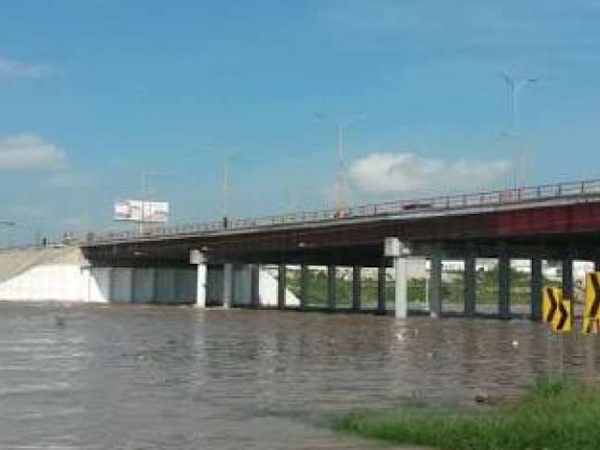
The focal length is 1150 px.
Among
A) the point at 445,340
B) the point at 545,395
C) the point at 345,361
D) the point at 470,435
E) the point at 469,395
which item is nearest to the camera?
the point at 470,435

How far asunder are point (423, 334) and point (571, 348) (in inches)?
629

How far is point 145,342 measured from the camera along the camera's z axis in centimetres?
5512

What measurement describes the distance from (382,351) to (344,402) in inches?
896

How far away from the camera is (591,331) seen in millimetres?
24076

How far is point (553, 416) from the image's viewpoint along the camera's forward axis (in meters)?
19.3

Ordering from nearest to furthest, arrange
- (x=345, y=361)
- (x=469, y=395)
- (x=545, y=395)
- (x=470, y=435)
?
(x=470, y=435) → (x=545, y=395) → (x=469, y=395) → (x=345, y=361)

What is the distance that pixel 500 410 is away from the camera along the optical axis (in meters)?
23.5

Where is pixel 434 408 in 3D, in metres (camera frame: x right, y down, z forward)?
(2.97, 4.06, 25.33)

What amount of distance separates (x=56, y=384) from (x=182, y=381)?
3579 millimetres

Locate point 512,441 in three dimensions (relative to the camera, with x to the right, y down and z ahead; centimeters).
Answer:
(323, 328, 1743)

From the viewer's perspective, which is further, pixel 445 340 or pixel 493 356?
pixel 445 340

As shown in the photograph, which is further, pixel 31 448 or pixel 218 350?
pixel 218 350

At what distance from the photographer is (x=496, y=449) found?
1742cm

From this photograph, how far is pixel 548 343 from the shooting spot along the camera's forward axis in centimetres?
5791

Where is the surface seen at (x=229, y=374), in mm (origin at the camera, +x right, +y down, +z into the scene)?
(-2213, 4670, 35818)

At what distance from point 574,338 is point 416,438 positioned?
1832 inches

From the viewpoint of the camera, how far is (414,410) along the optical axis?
2461cm

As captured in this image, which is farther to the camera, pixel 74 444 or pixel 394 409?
pixel 394 409

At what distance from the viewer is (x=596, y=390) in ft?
74.4

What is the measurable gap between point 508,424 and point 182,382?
51.3 ft

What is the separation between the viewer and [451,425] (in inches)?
766

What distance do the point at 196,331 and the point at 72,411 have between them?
147ft
